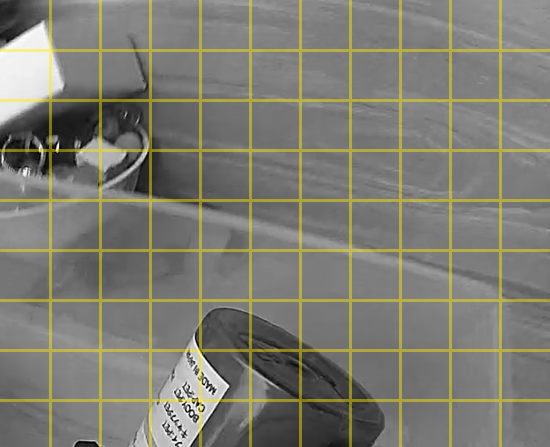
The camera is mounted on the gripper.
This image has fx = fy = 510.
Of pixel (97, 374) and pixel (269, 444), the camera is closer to pixel (269, 444).
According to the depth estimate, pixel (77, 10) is 26 centimetres from the camera.
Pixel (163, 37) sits 26 centimetres from the camera.
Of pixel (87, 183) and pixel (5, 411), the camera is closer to pixel (5, 411).
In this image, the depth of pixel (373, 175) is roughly 27 centimetres.
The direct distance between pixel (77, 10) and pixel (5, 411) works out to 21 centimetres.
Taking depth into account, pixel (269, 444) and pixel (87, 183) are 17 centimetres apart.
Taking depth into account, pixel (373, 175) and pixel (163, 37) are 13 centimetres apart.
